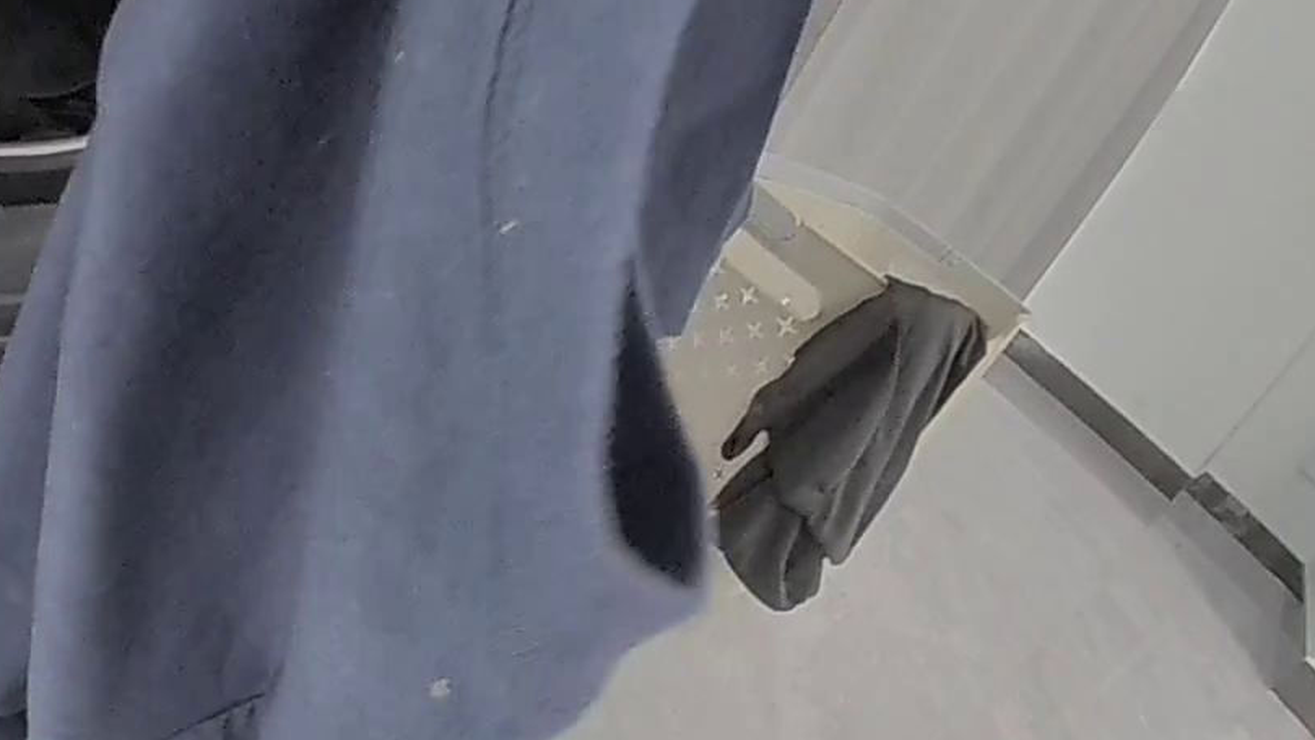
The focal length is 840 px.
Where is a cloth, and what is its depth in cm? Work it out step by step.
Position in the image: (873, 378)
Endpoints: (737, 573), (927, 290)
Size in the image = sqrt((927 - 737)^2 + (573 - 290)^2) = 341 px
Real size: about 25.2 cm
Distance = focal length * real size / size in the image = 840 * 25.2 / 341 = 62.1 cm
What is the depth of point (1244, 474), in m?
1.997
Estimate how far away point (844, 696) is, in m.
0.768
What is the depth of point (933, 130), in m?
1.462
